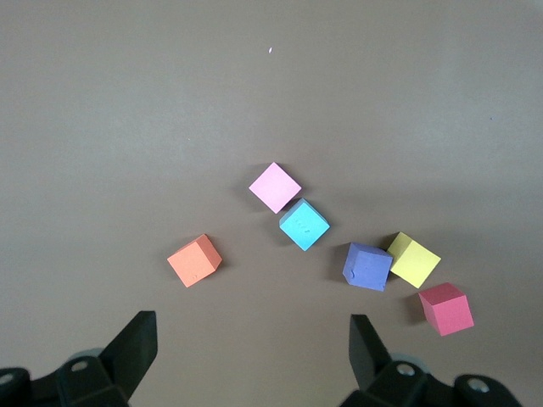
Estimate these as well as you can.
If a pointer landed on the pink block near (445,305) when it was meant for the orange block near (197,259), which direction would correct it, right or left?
left

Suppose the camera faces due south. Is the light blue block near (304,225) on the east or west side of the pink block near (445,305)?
east

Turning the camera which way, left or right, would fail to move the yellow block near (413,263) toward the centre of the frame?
left

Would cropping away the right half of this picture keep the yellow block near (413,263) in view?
no

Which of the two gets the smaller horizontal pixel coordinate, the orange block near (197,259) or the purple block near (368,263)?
the orange block

